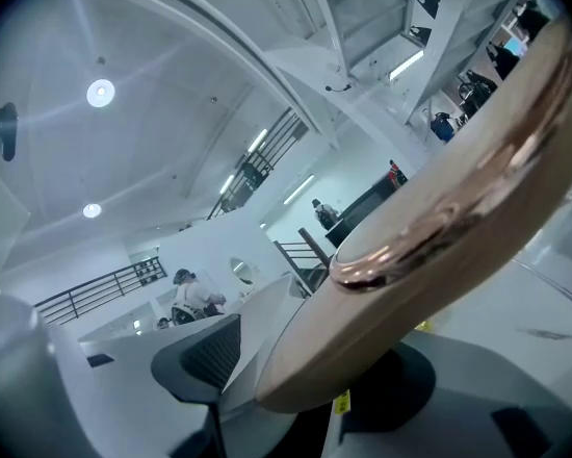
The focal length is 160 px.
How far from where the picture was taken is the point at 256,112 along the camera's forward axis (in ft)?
18.013

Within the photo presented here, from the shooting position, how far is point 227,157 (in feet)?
21.128

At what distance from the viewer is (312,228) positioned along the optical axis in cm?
446.0

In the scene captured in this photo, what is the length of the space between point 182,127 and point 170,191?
2654 mm

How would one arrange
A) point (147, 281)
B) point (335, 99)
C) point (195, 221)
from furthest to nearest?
point (195, 221), point (147, 281), point (335, 99)

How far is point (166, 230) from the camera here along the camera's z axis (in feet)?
18.594

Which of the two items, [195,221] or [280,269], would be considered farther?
[195,221]

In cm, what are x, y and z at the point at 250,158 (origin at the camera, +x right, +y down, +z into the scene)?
(-103.1, -201.5, 429.4)

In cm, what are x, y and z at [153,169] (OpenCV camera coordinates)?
(-458.5, -211.5, 441.3)

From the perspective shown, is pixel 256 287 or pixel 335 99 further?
pixel 256 287

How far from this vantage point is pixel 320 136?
331.9 cm

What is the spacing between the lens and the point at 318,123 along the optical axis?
2457 millimetres

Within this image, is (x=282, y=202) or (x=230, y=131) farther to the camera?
(x=230, y=131)

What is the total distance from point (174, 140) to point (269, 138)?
129.89 inches

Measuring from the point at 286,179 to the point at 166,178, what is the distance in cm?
470.8

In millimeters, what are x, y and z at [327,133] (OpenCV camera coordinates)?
(838, -1992, 2966)

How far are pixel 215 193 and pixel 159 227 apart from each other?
321.3 cm

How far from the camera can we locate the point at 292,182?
427.7cm

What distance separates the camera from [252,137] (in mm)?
6418

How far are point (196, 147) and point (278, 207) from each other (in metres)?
3.868

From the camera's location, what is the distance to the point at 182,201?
6.391 metres

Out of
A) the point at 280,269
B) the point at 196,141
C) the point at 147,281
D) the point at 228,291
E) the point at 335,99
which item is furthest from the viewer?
the point at 196,141

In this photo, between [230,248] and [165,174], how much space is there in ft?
15.516
